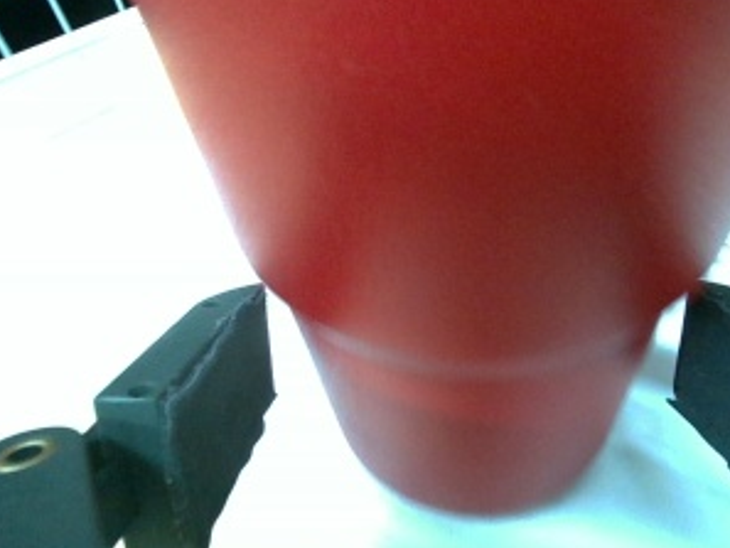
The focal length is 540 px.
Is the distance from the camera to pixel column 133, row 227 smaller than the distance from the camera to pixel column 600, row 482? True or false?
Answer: False
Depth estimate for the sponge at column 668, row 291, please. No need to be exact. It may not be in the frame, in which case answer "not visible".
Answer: not visible
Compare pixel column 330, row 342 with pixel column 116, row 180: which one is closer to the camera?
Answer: Pixel column 330, row 342
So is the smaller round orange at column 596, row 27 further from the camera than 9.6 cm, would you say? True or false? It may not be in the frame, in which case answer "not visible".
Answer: not visible
